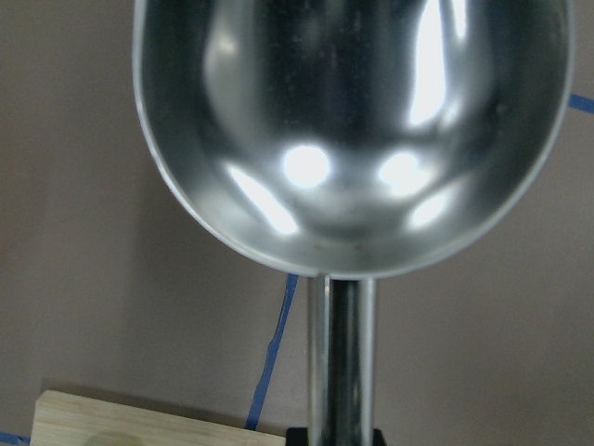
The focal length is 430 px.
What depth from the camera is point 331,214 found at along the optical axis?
132 mm

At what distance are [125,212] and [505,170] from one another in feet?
0.96

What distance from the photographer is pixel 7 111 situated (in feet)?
1.05

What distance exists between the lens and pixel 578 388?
38.8 cm

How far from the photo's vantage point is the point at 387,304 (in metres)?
0.36

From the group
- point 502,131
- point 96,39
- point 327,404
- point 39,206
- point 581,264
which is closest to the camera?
point 327,404

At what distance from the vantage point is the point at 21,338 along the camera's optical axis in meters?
0.36

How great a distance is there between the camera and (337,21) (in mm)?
132

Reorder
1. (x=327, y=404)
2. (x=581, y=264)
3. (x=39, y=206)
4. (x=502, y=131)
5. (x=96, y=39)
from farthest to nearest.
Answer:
(x=581, y=264), (x=39, y=206), (x=96, y=39), (x=502, y=131), (x=327, y=404)

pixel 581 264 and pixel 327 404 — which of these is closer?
pixel 327 404

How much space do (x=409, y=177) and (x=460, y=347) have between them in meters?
0.29

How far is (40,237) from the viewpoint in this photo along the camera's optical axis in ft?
1.12

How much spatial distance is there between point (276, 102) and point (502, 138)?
70 millimetres

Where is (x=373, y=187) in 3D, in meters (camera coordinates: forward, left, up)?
(0.135, -0.024, 0.011)

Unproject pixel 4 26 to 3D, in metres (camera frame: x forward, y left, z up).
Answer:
(0.307, 0.212, 0.141)

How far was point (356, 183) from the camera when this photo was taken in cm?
13.6

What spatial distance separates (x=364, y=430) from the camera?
0.11 metres

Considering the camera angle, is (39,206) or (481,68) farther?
(39,206)

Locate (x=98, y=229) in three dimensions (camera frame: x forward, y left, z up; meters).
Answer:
(0.342, 0.159, -0.006)

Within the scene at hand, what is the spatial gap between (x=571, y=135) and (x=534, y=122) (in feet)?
0.88

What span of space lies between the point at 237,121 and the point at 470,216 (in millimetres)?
75

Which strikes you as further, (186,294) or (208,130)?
(186,294)

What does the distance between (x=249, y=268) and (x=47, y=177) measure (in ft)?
0.56
